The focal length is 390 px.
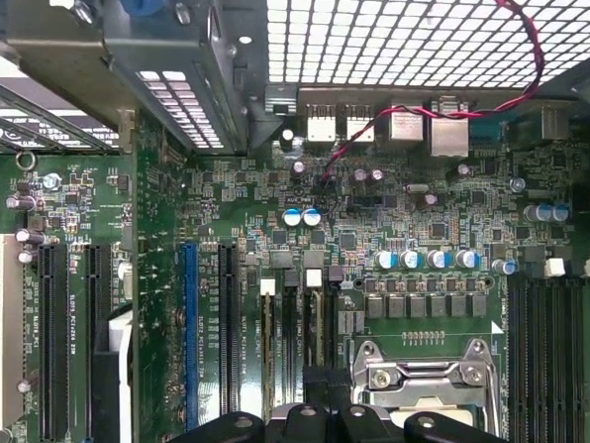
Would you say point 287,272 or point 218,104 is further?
point 287,272

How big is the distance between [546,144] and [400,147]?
7.3cm

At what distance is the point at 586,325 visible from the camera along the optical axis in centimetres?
19.5

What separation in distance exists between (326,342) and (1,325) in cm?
14.5

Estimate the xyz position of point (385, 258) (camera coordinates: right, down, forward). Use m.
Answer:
(0.043, 0.017, 0.185)

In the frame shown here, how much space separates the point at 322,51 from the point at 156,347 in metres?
0.115

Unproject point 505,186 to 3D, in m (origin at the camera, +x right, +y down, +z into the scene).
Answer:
(0.108, -0.018, 0.199)

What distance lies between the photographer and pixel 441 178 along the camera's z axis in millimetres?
197

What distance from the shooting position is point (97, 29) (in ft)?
0.270

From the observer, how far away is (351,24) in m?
0.113

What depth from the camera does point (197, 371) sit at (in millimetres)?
187

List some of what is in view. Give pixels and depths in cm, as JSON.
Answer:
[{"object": "square metal-framed socket", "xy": [427, 377], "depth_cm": 18.8}, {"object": "thin dark ram", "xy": [292, 327], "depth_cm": 18.8}]

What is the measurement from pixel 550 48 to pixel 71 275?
0.704ft

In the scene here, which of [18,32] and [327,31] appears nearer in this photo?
[18,32]

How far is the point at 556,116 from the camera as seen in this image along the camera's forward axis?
0.176 meters

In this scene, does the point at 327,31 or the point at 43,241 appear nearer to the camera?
the point at 327,31

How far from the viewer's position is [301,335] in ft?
0.615

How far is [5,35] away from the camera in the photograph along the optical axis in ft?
0.270
